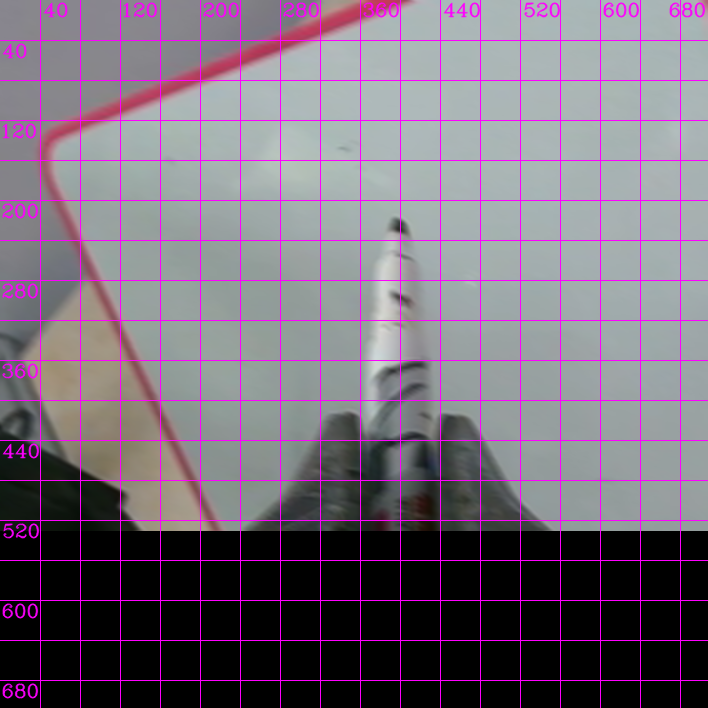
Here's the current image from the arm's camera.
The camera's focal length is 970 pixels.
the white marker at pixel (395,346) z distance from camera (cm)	15.5
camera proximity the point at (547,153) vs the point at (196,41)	point at (547,153)
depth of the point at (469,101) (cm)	33.7
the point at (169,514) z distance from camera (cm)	67.8
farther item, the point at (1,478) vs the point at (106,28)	point at (106,28)
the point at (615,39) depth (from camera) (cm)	29.0
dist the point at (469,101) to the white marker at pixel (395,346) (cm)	19.8
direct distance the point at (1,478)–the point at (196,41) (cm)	75.7
